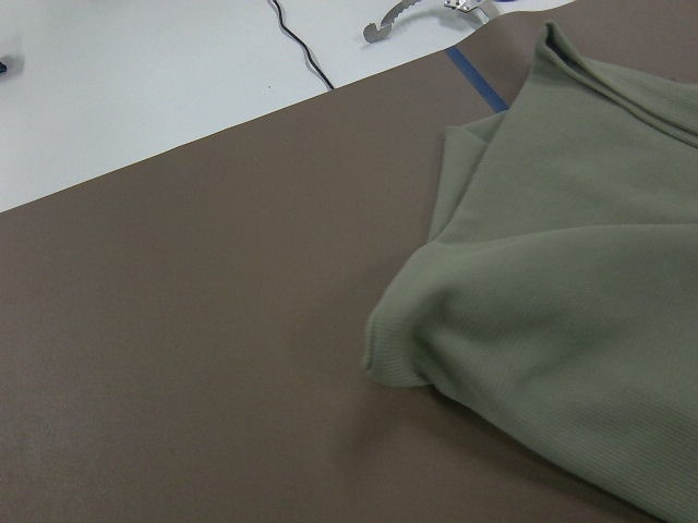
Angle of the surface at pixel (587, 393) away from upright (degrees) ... 89°
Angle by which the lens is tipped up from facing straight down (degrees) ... 33°
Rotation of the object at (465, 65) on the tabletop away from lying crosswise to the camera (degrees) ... 68°
